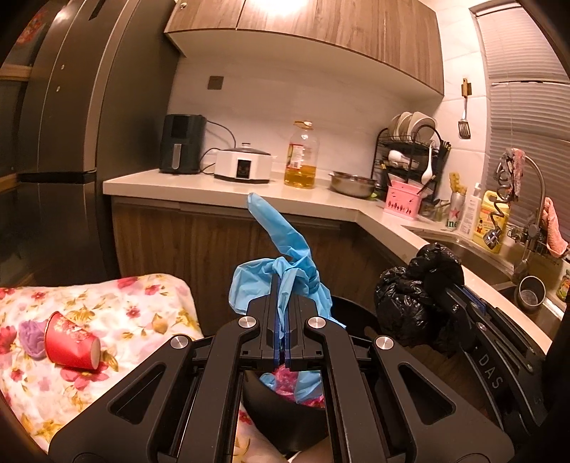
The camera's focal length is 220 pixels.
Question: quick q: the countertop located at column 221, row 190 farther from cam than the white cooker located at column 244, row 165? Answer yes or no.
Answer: No

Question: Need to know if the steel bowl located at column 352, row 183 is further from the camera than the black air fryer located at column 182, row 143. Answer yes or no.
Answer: Yes

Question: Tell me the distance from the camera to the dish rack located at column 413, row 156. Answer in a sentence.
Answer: The dish rack located at column 413, row 156 is at a depth of 0.943 m.

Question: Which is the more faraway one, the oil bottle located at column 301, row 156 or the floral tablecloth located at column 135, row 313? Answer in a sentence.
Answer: Of the oil bottle located at column 301, row 156 and the floral tablecloth located at column 135, row 313, the more remote from the camera is the oil bottle.

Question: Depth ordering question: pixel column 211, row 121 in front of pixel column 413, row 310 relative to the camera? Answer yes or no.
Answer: No

